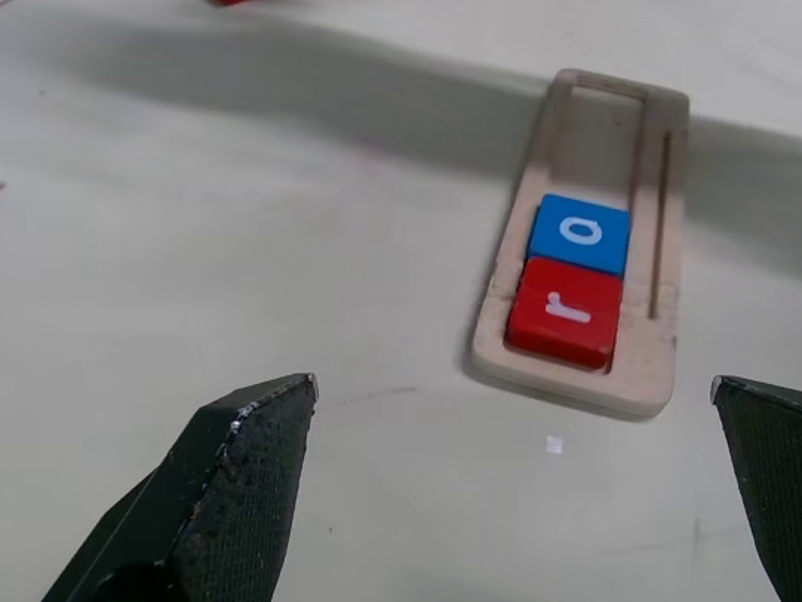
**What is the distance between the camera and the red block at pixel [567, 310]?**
16.5 centimeters

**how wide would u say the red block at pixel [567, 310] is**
2.9 centimeters

